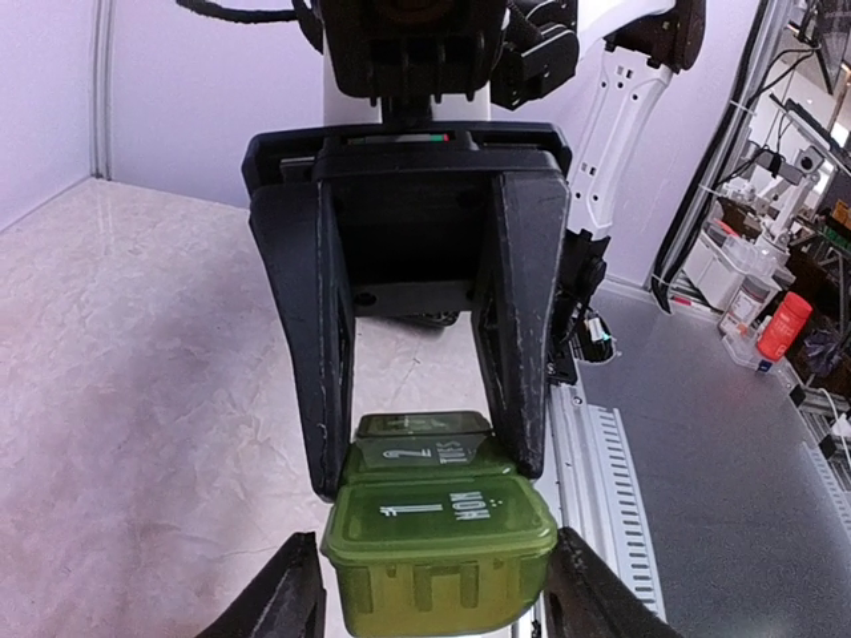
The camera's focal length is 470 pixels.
Could you estimate how far the pillbox at (439, 532) is from the camera in centimeters? 7.5
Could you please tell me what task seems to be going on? Robot grippers handling a pill organizer
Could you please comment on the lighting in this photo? The scene is brightly lit, with a slight purple or pink tint on the pale surfaces.
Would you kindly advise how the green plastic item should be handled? Grip gently and keep the lids closed
in gripper-cam coordinates, is the pillbox at (439, 532) an up move or a down move? up
